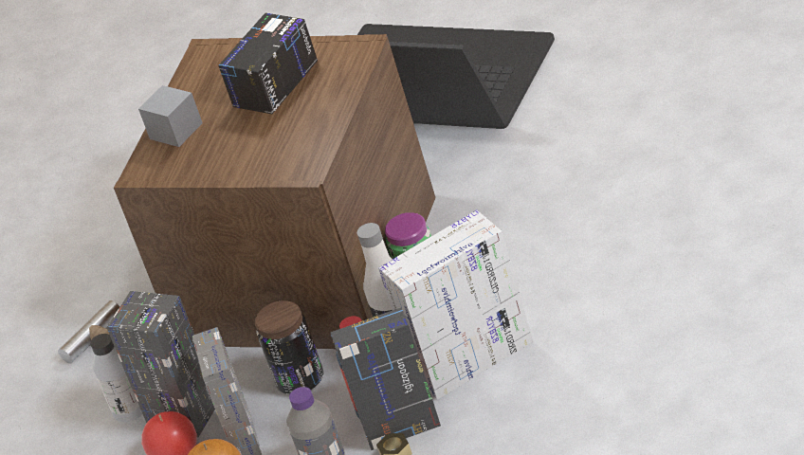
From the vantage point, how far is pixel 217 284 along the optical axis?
3.710 meters

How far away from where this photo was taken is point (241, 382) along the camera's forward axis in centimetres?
372.6

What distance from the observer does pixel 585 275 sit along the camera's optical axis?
3725mm

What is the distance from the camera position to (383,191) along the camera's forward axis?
3.739m

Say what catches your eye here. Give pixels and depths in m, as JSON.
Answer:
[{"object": "box", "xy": [160, 356], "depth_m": 3.570}]

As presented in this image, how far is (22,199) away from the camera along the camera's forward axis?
13.694 feet

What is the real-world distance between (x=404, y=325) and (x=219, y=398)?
0.886ft

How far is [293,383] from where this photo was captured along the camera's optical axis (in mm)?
3658

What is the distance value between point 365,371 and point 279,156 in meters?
0.326

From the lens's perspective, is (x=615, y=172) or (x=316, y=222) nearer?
(x=316, y=222)

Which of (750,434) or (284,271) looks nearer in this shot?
(750,434)

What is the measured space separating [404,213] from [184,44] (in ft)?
2.590

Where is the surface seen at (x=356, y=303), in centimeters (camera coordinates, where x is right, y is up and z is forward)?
(-6.2, -10.3, 366.0)

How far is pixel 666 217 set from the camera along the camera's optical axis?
3777 millimetres

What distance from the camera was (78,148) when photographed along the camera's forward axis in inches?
167.00

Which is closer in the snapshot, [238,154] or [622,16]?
[238,154]

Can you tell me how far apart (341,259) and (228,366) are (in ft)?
0.740

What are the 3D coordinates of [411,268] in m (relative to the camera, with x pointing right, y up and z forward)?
(0.012, -0.053, 3.508)
